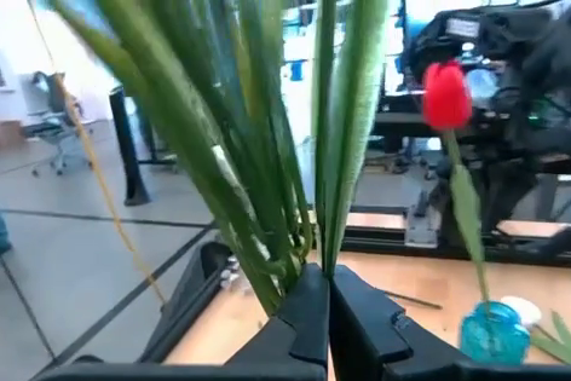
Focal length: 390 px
How far does the red flower located at (448, 97) extend at its longest in centimeters? Just the number.
Answer: 4.5
Estimate depth: the blue vase located at (503, 350). I need it in centimeters. Just the number.
Answer: 32.7
At what distance from the camera does the red flower located at (448, 97) appear in centimeters? Just the number.
Answer: 27.6
how far apart the red flower located at (448, 97) and the blue vase located at (503, 350)
I need it in centimeters. Just the number.
Answer: 21.4
